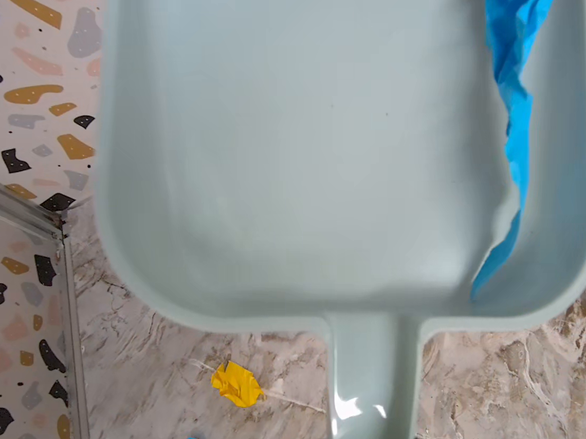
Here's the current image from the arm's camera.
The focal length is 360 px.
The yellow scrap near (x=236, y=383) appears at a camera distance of 46.3 cm.
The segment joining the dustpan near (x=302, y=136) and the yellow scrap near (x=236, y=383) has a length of 42.4 cm.
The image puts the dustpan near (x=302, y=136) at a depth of 10.8 cm.
